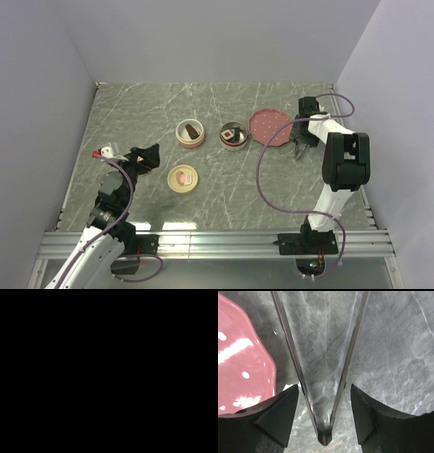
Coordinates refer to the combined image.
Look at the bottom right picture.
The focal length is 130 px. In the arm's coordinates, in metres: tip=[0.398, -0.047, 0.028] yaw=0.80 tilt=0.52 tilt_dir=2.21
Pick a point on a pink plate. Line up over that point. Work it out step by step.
Pink plate: pixel (241, 365)
Spot straight below the gripper: (323, 381)
Error right in the image: about -0.084 m
Error up in the image: about 0.027 m
Image right, in the arm's axes = (cos(yaw), sin(yaw)) = (cos(0.80), sin(0.80)) = (0.697, 0.717)
Image up, in the arm's axes = (-sin(yaw), cos(yaw)) = (-0.717, 0.697)
Move = error right * image right + error up * image up = -0.084 * (0.697, 0.717) + 0.027 * (-0.717, 0.697) = (-0.078, -0.041) m
New position = tip + move = (0.398, -0.047) + (-0.078, -0.041) = (0.320, -0.088) m
Distance to move = sqrt((-0.078)^2 + (-0.041)^2) = 0.088 m
Lined up to begin with (within 0.02 m)? 0.088 >= 0.02, so no
